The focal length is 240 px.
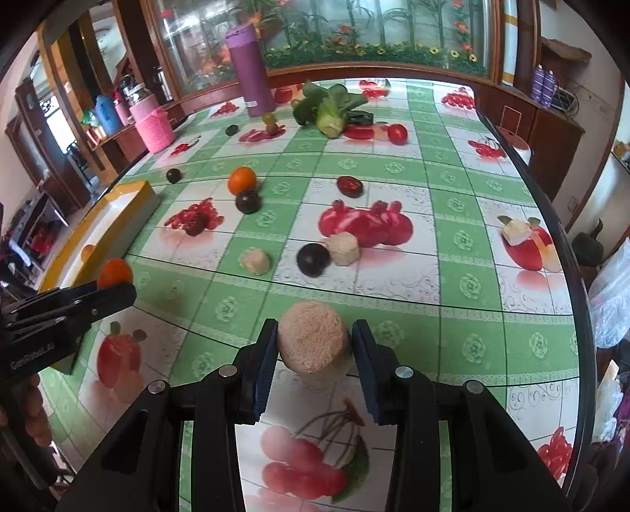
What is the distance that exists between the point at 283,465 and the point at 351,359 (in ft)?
0.291

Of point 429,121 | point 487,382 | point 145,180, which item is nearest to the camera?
point 487,382

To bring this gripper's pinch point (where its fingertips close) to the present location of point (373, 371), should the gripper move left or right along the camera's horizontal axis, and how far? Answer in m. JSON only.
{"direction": "right", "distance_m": 0.020}

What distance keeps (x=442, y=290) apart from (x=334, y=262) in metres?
0.091

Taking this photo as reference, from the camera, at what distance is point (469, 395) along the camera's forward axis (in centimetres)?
5.7

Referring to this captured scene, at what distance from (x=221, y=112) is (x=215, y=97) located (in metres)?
0.822

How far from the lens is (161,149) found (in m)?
0.455

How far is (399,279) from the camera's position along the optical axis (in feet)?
0.590

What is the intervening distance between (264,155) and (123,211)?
211mm

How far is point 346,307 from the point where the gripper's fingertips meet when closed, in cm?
5.0

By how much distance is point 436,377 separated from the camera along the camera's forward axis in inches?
5.20

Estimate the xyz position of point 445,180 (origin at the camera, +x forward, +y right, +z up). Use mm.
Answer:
(241, 155, 96)

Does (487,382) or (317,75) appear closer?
(487,382)

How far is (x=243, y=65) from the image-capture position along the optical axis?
0.346m

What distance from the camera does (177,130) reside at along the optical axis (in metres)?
0.534

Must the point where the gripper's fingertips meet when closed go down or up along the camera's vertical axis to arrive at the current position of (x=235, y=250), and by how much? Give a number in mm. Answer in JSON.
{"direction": "up", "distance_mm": 49}

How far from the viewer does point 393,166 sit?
0.266 meters

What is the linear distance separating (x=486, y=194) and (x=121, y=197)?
54.8 centimetres

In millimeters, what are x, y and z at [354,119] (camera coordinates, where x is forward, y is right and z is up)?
(333, 65, 227)

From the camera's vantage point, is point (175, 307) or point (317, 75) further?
point (317, 75)

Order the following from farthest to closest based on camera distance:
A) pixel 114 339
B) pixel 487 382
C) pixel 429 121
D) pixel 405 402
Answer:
pixel 429 121
pixel 114 339
pixel 487 382
pixel 405 402

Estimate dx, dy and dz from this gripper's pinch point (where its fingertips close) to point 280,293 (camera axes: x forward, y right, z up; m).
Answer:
(0.060, -0.027, 0.013)

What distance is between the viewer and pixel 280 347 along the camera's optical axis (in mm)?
105

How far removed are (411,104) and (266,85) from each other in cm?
30.1

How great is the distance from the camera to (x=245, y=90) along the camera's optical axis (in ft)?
1.306

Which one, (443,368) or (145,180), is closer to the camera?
(443,368)

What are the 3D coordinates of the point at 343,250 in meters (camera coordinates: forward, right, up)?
(0.183, 0.023, 0.010)
